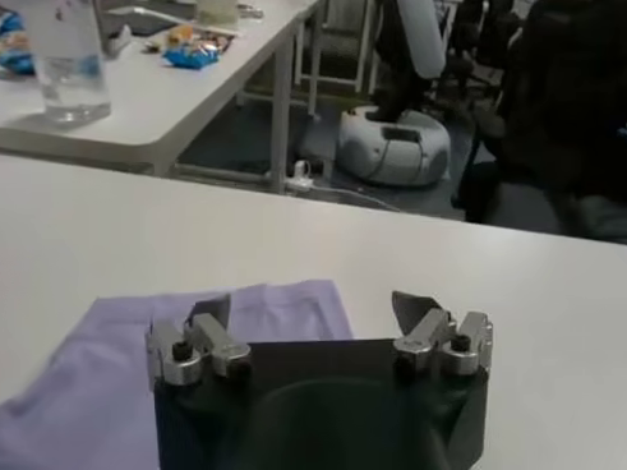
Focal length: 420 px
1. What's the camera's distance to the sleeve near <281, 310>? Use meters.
0.269 m
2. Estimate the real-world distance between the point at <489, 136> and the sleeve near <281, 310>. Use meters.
0.854 m
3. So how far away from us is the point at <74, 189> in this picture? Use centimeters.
36.8 cm
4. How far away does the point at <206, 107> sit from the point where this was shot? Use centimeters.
60.0 cm
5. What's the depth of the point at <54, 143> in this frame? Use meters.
0.453 m
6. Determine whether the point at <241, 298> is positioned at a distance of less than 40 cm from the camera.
yes
